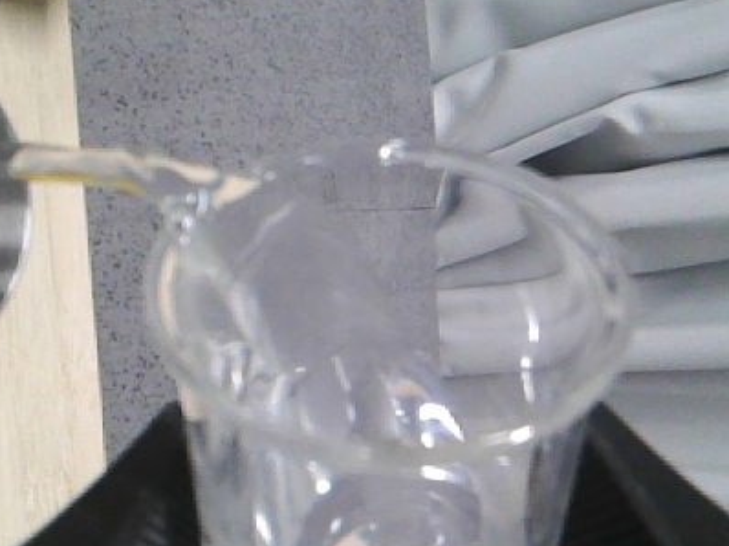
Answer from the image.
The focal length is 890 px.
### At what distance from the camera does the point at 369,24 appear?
0.54 metres

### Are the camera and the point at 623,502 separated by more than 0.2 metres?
nope

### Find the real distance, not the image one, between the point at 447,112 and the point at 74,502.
0.55 metres

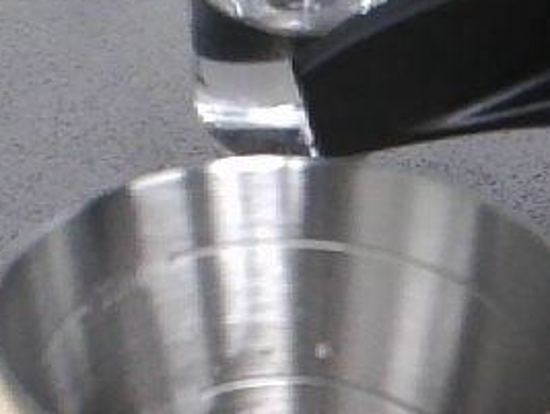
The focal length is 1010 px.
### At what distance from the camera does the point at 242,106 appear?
0.20 metres

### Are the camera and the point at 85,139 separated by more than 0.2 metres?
yep

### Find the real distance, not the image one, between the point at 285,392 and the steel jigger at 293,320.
0.01 metres

